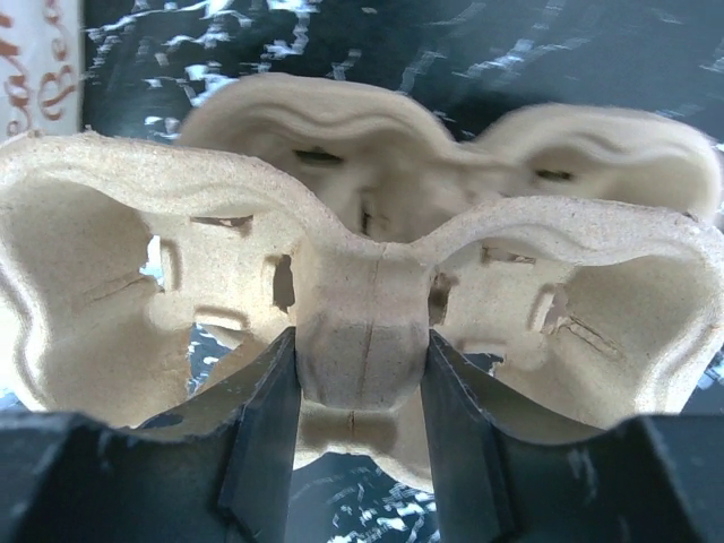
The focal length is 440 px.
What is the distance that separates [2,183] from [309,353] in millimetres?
84

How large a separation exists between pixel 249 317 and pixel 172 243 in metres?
0.037

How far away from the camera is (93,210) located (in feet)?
0.421

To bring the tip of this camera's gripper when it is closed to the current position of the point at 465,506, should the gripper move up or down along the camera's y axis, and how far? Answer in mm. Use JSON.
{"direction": "down", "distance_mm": 21}

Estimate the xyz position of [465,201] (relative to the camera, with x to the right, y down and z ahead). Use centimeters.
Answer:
(3.7, -2.8, 16.4)

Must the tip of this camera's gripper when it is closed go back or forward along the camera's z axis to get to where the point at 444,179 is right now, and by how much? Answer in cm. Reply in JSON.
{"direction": "forward", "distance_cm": 2.0}

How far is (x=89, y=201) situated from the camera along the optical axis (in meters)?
0.126

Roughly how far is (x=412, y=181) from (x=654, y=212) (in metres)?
0.088

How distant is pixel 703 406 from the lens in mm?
316

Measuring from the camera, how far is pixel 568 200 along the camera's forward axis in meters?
0.109

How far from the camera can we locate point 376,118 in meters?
0.155

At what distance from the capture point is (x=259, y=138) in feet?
0.550

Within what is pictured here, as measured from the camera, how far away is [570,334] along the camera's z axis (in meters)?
0.164

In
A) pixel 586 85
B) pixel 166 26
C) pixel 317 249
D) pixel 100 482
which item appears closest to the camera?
pixel 100 482

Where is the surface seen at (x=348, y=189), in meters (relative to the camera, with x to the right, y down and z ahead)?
(-0.008, -0.039, 0.200)

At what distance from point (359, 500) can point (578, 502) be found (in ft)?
1.044

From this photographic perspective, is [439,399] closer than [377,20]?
Yes

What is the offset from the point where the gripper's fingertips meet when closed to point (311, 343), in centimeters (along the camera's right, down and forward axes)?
(-1.3, -0.1, -2.8)

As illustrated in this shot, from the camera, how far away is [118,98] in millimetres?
195

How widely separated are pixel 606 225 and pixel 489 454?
75 millimetres

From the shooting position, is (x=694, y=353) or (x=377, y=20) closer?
(x=694, y=353)

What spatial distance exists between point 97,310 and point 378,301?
0.303ft

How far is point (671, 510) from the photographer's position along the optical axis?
0.031m

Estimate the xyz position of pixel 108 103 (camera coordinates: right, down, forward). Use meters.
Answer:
(-0.115, -0.077, 0.196)

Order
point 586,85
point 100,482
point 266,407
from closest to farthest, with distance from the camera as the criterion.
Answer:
1. point 100,482
2. point 266,407
3. point 586,85

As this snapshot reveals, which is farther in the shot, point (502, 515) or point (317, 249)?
point (317, 249)

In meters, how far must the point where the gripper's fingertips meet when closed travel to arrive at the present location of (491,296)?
0.050
